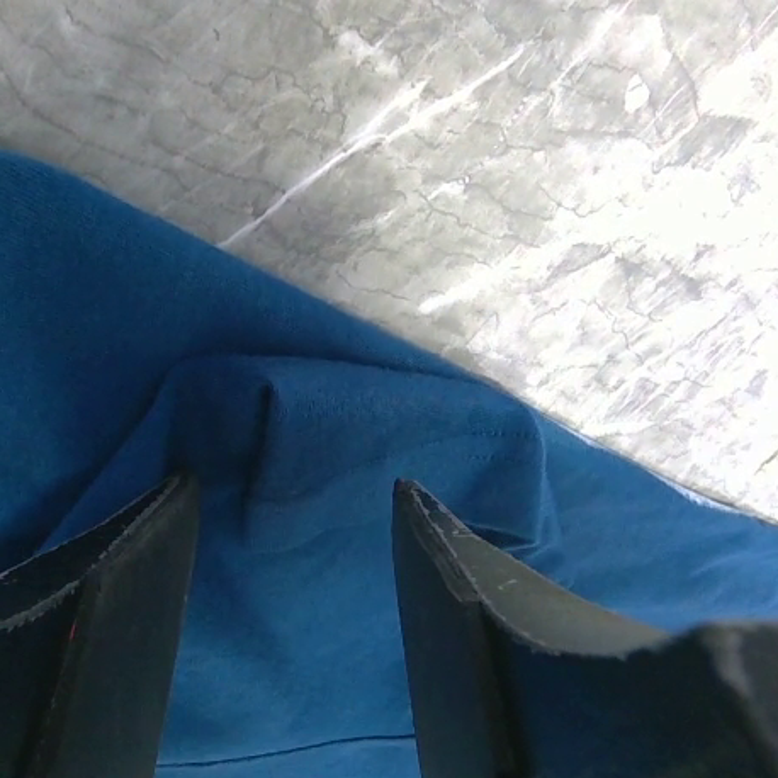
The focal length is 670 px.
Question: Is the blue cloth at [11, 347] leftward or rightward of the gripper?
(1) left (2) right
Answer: 1

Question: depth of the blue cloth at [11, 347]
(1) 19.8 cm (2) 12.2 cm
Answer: 2

